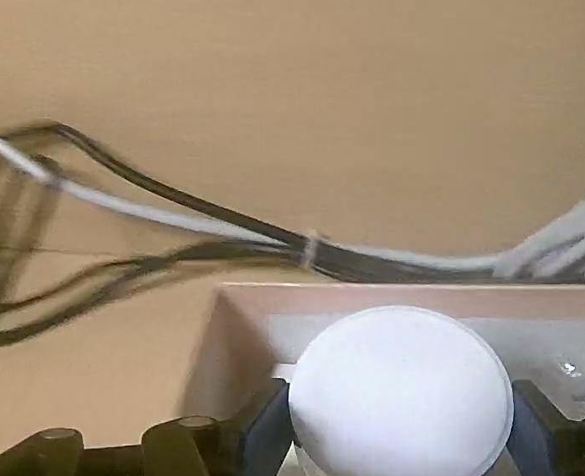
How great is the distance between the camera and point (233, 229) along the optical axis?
301mm

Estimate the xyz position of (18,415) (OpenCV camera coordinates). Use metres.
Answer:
(-0.138, 0.085, 0.284)

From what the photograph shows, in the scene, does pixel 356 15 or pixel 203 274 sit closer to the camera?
pixel 356 15

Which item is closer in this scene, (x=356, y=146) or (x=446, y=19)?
(x=446, y=19)

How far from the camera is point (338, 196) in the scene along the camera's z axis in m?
0.291

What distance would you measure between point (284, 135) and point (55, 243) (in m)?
0.163

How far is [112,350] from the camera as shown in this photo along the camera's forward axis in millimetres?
309

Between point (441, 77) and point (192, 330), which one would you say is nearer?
point (441, 77)

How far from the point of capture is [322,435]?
0.401ft

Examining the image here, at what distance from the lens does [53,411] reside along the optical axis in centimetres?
28.4

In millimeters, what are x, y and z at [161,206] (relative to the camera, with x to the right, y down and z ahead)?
(-65, -15, 311)

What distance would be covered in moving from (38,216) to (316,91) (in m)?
0.185

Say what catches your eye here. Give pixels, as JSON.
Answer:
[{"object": "white jar", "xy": [400, 417]}]

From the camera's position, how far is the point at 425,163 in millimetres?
271

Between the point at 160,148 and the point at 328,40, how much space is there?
9.9cm

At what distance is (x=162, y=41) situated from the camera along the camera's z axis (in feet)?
0.861

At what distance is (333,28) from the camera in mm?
243

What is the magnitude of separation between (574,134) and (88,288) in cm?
26.0
